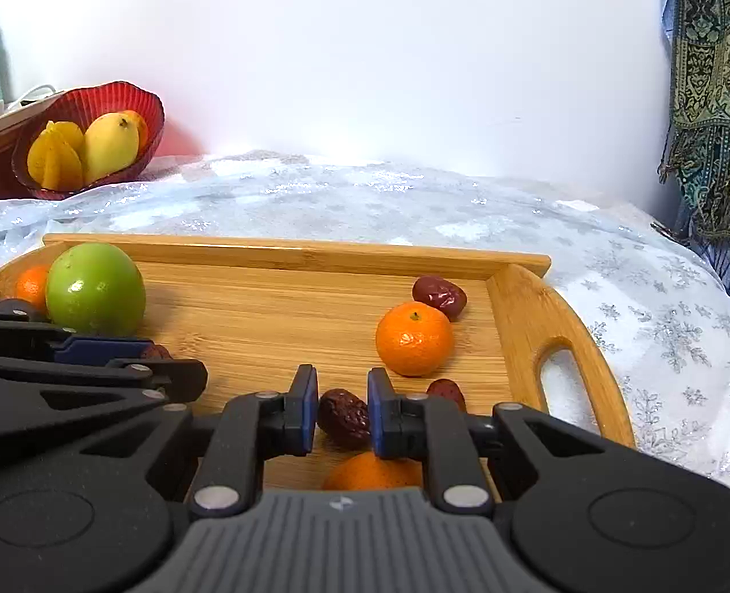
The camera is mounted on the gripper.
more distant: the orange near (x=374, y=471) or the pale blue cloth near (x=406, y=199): pale blue cloth
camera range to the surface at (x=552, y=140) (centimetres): 52.9
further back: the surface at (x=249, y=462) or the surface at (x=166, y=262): surface at (x=166, y=262)
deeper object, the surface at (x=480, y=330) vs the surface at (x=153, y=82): surface at (x=153, y=82)
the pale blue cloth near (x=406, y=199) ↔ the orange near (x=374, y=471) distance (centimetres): 32.3
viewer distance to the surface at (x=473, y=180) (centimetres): 46.7
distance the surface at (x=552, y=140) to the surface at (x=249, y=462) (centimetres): 59.4
